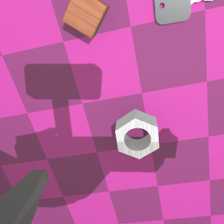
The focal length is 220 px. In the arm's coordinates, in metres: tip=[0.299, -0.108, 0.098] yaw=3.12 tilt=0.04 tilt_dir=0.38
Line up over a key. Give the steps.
Key: pixel (179, 1)
Spot straight below the gripper: (140, 95)
Offset right in the picture ≈ 0.025 m
Offset up in the picture ≈ 0.077 m
Picture right, in the arm's axes = (cos(yaw), sin(yaw)) = (cos(3.12), sin(3.12)) = (-1.000, 0.022)
Picture up, in the arm's axes = (-sin(yaw), cos(yaw)) = (-0.022, -1.000)
Move = offset right × picture right + offset up × picture up = 0.025 × (-1.000, 0.022) + 0.077 × (-0.022, -1.000) = (-0.027, -0.076) m
Goal = tip + move = (0.299, -0.108) + (-0.027, -0.076) = (0.272, -0.184) m
Length of the move = √((-0.027)² + (-0.076)²) = 0.081 m
Lined up to begin with (within 0.02 m)? 0.081 ≥ 0.02, so no
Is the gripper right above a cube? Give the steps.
Cube: pixel (84, 12)
Spot straight below the gripper: (140, 95)
Offset right in the picture ≈ -0.043 m
Offset up in the picture ≈ 0.070 m
Picture right, in the arm's axes = (cos(yaw), sin(yaw)) = (cos(3.12), sin(3.12)) = (-1.000, 0.022)
Picture up, in the arm's axes = (-sin(yaw), cos(yaw)) = (-0.022, -1.000)
Move = offset right × picture right + offset up × picture up = -0.043 × (-1.000, 0.022) + 0.070 × (-0.022, -1.000) = (0.041, -0.071) m
Goal = tip + move = (0.299, -0.108) + (0.041, -0.071) = (0.340, -0.179) m
Length of the move = √(0.041² + (-0.071)²) = 0.082 m
Lined up (within 0.02 m)? 0.082 ≥ 0.02, so no
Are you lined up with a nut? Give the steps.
Nut: pixel (140, 144)
Spot straight below the gripper: (140, 95)
Offset right in the picture ≈ 0.001 m
Offset up in the picture ≈ -0.047 m
Picture right, in the arm's axes = (cos(yaw), sin(yaw)) = (cos(3.12), sin(3.12)) = (-1.000, 0.022)
Picture up, in the arm's axes = (-sin(yaw), cos(yaw)) = (-0.022, -1.000)
Move = offset right × picture right + offset up × picture up = 0.001 × (-1.000, 0.022) + (-0.047) × (-0.022, -1.000) = (0.000, 0.047) m
Goal = tip + move = (0.299, -0.108) + (0.000, 0.047) = (0.299, -0.061) m
Length of the move = √(0.000² + 0.047²) = 0.047 m
Lined up (within 0.02 m)? 0.047 ≥ 0.02, so no
